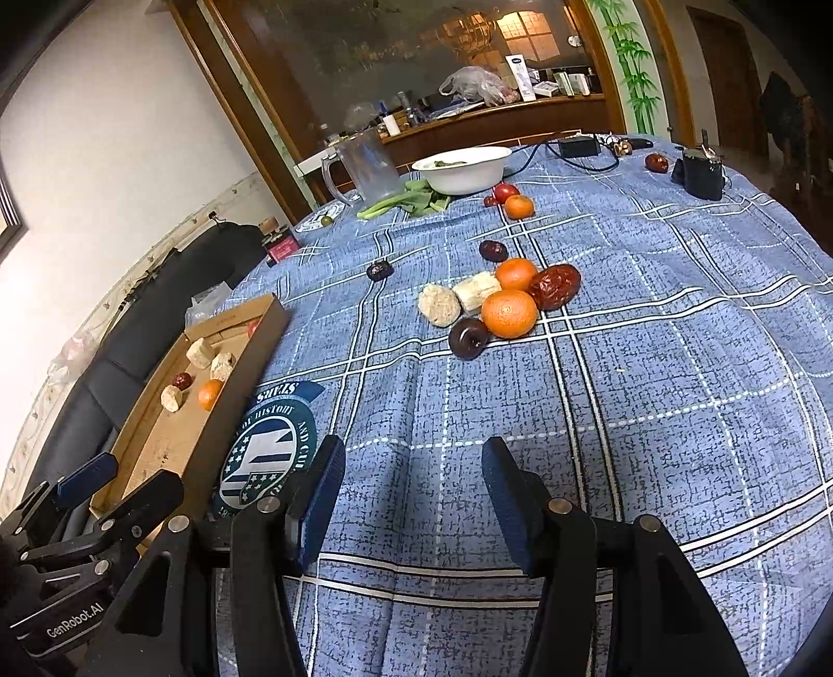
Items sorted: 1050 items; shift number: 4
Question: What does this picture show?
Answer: A gripper's black jaws reach over a table with a blue plaid cloth, where small oranges, dark dried fruits and pale chunks are scattered near a shallow cardboard box.

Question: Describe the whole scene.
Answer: A large table covered with a blue plaid cloth fills most of an indoor room, with black gripper jaws in the foreground. Oranges, dark reddish fruits and pale lumps lie in the middle, and a shallow cardboard box on the left holds a few similar items. Farther back are a white bowl, a clear pitcher and some leafy greens, with a wood-framed mirror and a cluttered shelf behind.

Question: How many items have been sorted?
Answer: 1050 items

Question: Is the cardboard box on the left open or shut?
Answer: It is open at the top.

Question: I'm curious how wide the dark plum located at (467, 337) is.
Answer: 2.7 centimetres

